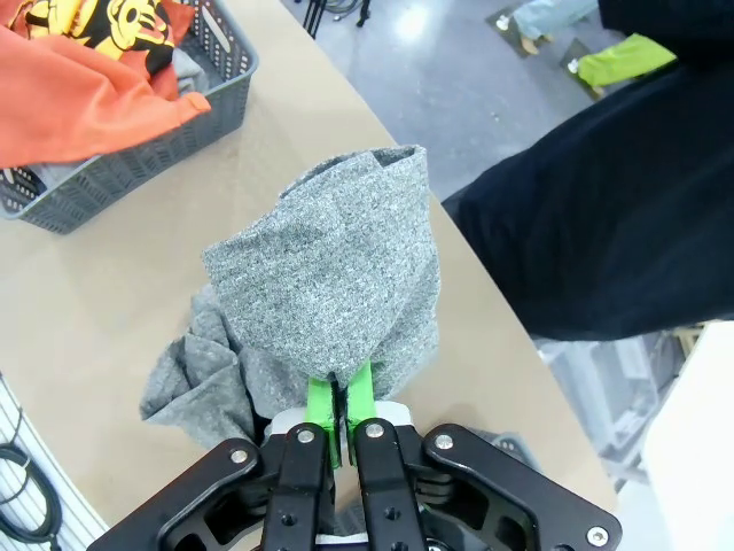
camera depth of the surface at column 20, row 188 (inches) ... 13
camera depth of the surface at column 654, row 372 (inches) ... 67
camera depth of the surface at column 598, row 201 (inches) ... 16
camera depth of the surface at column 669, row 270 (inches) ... 14
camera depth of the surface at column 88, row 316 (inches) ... 16
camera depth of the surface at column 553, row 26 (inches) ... 61
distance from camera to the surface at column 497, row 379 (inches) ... 21
